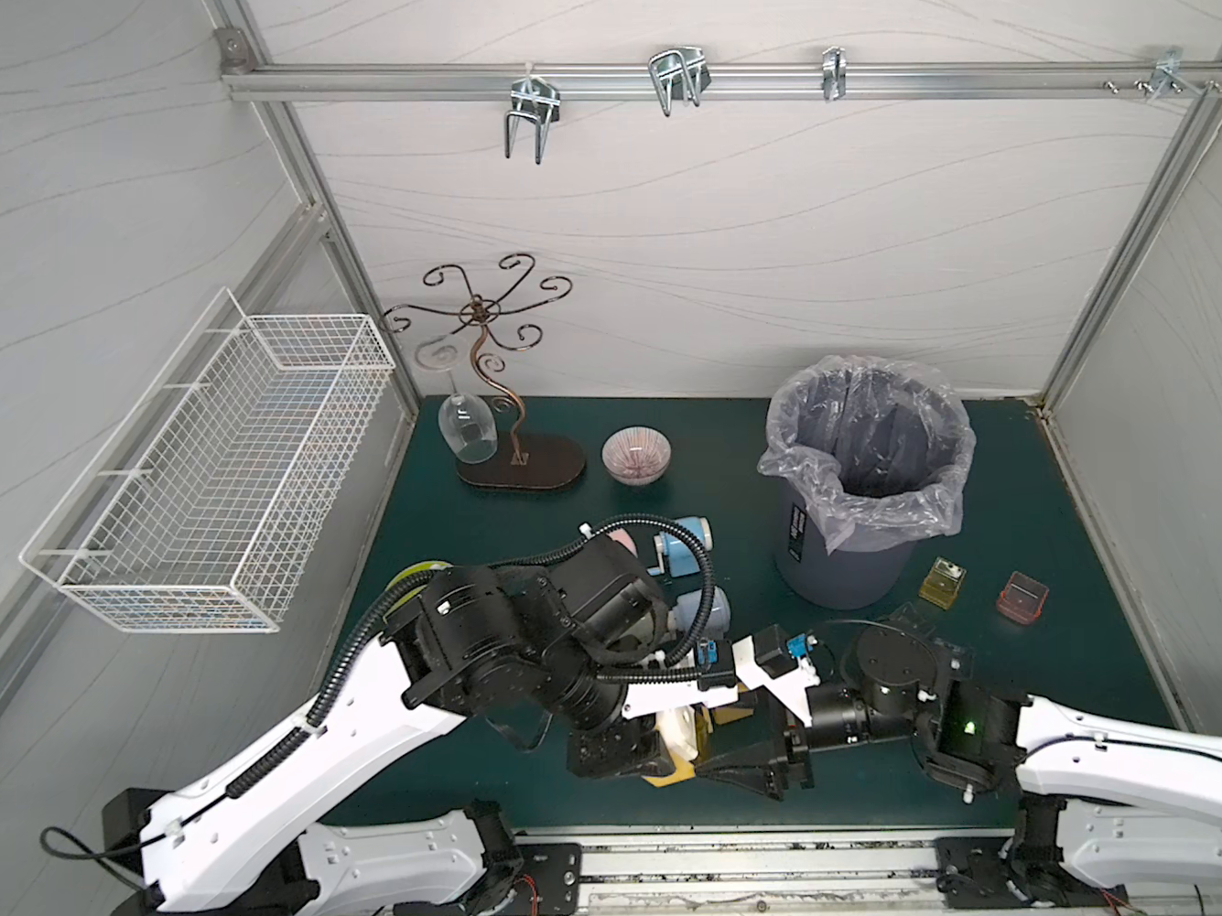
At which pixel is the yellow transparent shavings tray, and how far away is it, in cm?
(943, 582), 99.5 cm
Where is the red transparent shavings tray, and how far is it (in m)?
(1022, 599), 0.975 m
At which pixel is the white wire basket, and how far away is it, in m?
(207, 506), 0.698 m
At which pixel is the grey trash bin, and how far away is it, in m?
(848, 578), 0.980 m
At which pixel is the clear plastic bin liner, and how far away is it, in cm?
(871, 448), 97.3 cm
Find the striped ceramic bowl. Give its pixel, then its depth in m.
(635, 455), 1.135 m
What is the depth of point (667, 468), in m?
1.092
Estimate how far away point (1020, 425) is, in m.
1.221
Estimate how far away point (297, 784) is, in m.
0.385
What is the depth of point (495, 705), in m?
0.418
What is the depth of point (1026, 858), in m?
0.657
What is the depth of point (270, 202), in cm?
87.2
